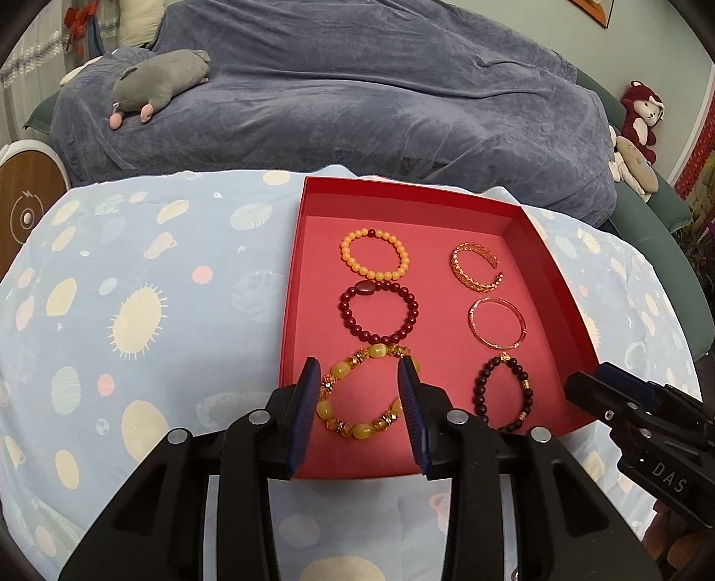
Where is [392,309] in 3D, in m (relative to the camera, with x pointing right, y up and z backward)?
(0.028, -0.015, -0.226)

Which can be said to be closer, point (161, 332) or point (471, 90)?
point (161, 332)

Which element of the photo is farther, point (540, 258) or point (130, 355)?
point (540, 258)

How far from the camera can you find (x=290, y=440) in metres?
0.071

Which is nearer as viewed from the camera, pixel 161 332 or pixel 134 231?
pixel 161 332

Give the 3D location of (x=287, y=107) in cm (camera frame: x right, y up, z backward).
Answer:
(-18.8, 49.2, -62.8)

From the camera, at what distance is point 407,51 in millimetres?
782

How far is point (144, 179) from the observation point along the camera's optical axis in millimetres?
296

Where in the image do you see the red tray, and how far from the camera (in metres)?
(538, 260), 0.247 metres

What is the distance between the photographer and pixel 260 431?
70 mm

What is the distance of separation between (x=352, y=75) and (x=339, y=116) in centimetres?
38.7

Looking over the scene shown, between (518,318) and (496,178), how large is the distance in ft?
2.263

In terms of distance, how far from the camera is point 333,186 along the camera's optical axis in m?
0.253

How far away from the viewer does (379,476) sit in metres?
0.148

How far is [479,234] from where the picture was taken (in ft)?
0.992

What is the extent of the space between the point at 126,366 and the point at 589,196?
1303mm

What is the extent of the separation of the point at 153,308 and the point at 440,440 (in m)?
0.229

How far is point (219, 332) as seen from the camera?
19.1cm
